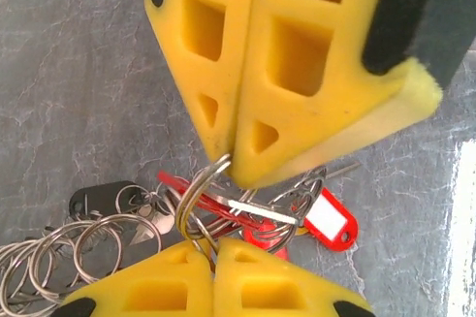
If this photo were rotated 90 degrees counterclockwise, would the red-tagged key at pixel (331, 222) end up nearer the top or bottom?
top
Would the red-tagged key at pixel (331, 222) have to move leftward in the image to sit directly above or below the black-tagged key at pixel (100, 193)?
yes
